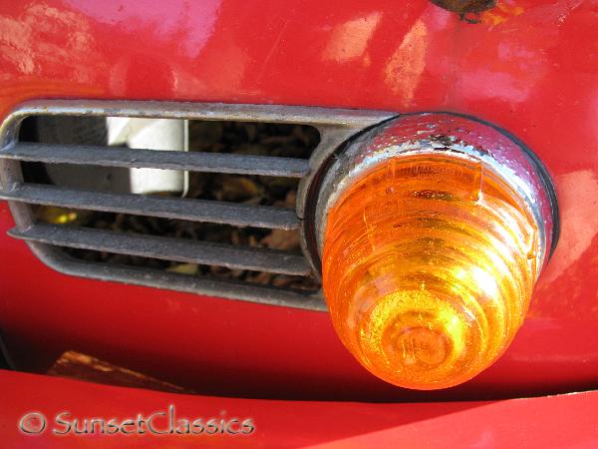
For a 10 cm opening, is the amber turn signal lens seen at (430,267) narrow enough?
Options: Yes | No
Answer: Yes
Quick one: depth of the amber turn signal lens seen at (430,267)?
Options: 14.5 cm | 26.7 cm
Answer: 26.7 cm
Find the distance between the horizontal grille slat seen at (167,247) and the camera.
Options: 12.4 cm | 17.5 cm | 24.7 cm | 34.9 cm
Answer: 34.9 cm
